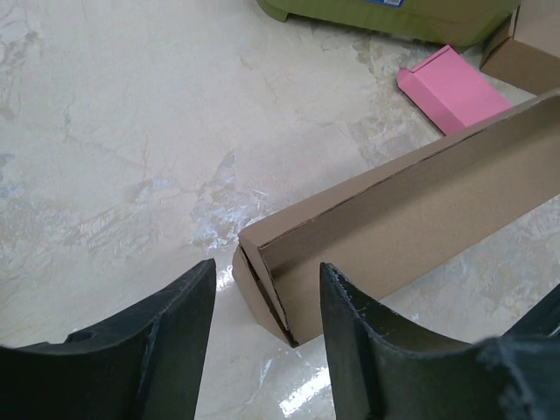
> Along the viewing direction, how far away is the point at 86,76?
Looks like 0.404 m.
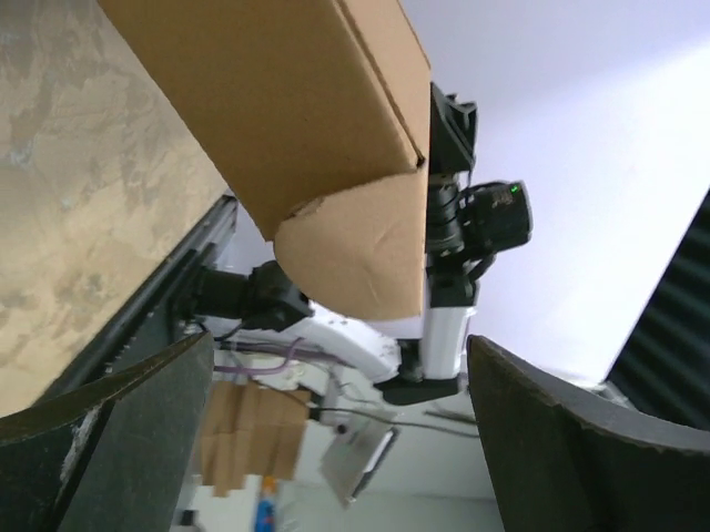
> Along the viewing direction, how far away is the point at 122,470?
Looks like 0.090 m.
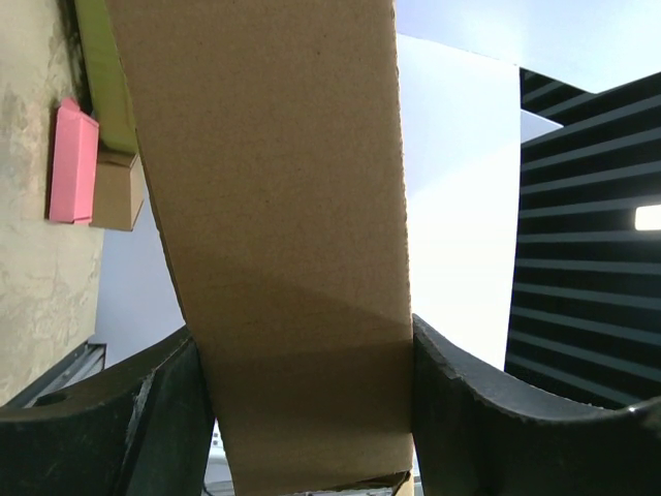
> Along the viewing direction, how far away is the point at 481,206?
Looks like 1.005 m.
